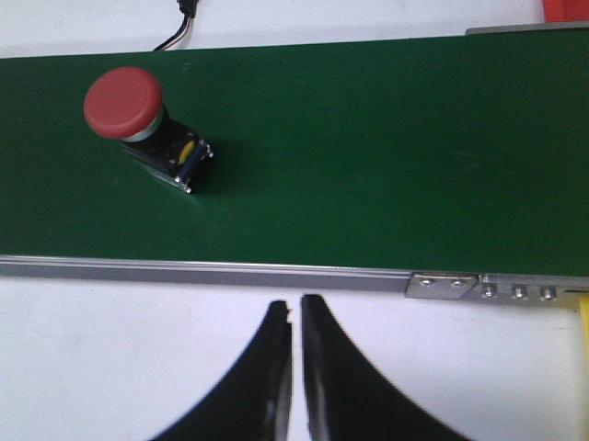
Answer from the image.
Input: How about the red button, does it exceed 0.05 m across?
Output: no
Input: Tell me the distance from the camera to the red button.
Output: roughly 0.203 m
